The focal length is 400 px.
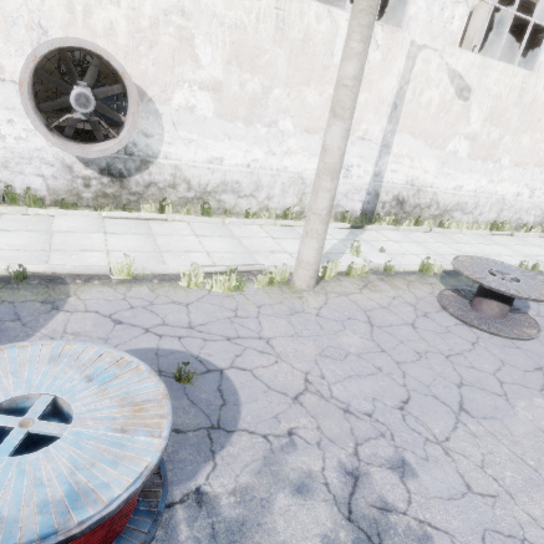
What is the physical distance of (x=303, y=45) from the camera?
10.5 m

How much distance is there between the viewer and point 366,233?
40.8 ft

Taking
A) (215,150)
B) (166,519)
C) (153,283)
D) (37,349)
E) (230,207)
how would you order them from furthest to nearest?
(230,207)
(215,150)
(153,283)
(37,349)
(166,519)

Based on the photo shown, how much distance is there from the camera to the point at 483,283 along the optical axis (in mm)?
7357

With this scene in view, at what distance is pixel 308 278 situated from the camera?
7.81 meters

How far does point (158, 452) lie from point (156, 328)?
318 centimetres

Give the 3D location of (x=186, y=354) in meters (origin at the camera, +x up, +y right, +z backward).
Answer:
(-1.13, -1.16, -5.37)

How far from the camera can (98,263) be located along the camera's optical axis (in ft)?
24.5

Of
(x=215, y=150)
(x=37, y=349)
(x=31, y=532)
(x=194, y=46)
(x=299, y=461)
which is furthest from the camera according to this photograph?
(x=215, y=150)

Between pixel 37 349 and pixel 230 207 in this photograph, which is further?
pixel 230 207

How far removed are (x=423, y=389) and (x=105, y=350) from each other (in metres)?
4.24

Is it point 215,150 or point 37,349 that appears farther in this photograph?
point 215,150

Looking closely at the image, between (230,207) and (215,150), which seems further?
(230,207)

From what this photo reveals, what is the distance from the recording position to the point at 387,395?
17.2 ft

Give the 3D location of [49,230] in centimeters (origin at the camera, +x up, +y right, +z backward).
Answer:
(81, -460, -844)

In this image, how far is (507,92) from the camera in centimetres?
1351

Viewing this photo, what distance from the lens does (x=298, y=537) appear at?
10.7 feet

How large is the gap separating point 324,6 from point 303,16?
1.98 ft

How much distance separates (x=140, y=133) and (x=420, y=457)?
9.10 metres

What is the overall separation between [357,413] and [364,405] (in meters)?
0.21

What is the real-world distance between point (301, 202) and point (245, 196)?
1826 millimetres

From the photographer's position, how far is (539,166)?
15635 millimetres

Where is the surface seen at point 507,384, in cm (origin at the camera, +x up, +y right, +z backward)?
(-175, 366, -598)
